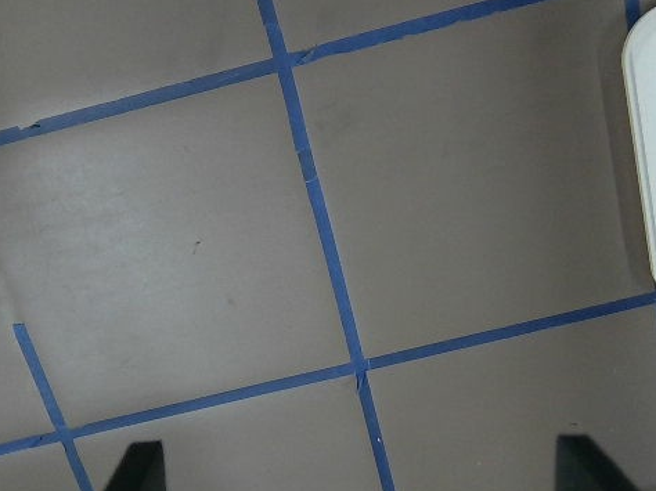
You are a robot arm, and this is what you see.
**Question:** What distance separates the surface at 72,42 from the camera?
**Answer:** 42.6 cm

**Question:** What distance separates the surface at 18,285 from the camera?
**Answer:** 48.1 cm

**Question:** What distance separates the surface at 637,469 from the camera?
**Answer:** 55.0 cm

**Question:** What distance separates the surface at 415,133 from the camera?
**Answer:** 45.4 cm

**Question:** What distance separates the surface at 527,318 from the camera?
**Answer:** 50.3 cm

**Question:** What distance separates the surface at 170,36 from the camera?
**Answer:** 42.8 cm

